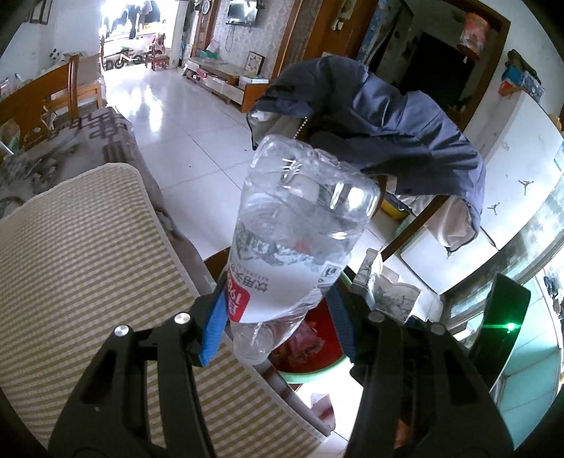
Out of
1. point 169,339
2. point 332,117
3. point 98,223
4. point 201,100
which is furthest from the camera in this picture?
point 201,100

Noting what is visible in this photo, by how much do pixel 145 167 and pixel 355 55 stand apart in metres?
2.22

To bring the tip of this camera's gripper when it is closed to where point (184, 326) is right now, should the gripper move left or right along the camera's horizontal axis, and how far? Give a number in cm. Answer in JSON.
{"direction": "left", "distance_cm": 3.7}

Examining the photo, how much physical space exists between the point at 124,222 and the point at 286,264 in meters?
0.27

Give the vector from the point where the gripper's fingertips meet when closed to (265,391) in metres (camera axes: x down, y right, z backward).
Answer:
(0.131, -0.015, -0.033)

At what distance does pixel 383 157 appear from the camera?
405 mm

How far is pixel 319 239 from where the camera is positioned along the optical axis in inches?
3.33

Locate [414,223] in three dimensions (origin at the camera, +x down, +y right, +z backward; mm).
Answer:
(5, 320, -453)

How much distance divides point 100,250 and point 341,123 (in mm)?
491

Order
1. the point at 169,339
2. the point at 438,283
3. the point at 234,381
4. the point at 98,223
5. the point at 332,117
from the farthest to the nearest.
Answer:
1. the point at 438,283
2. the point at 332,117
3. the point at 98,223
4. the point at 234,381
5. the point at 169,339

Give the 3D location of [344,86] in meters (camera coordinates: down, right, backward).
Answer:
(-0.285, 0.133, -0.378)

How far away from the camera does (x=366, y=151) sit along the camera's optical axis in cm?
41.3

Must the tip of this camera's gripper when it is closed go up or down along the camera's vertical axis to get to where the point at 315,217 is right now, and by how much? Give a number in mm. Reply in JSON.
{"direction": "up", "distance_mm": 37}

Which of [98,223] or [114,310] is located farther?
[98,223]

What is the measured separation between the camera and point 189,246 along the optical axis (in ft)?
0.90

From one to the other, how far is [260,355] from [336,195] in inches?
4.60

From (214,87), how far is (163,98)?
72.0cm

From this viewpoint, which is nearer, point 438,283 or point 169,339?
point 169,339

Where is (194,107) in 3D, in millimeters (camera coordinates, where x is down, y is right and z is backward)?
(-1357, -1029, -2173)

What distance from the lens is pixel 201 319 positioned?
0.08 metres

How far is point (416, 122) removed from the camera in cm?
33.9

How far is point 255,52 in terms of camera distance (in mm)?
2214

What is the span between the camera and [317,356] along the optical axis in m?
0.35

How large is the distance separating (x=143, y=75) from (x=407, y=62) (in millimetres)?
4668

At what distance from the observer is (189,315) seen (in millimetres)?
78

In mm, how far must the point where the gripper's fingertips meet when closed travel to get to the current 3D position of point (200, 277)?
148

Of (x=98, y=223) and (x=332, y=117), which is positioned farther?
(x=332, y=117)
